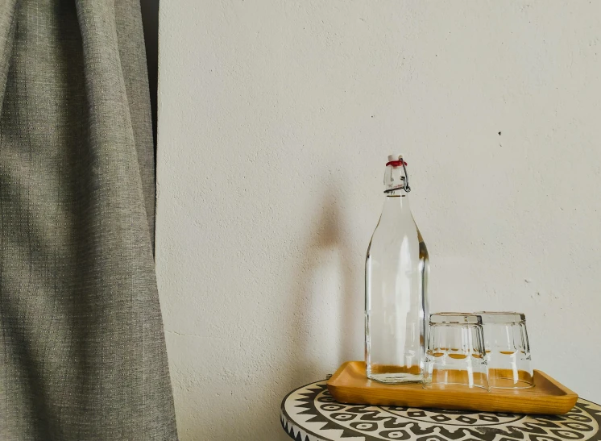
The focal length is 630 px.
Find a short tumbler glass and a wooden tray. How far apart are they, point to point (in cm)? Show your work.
Short tumbler glass: pixel (455, 351), depth ~ 85.9 cm
Wooden tray: pixel (453, 395), depth ~ 82.6 cm
Difference in the image plane ~ 5.1 cm
Depth difference = 85.9 - 82.6 = 3.3 cm
Straight-line distance = sqrt(difference in the image plane**2 + depth difference**2) = sqrt(5.1**2 + 3.3**2) = 6.1 cm
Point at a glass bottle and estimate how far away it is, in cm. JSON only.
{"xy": [395, 287], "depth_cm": 93.4}
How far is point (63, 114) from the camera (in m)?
0.996
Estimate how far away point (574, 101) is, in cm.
98.3
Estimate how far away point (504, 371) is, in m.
0.892
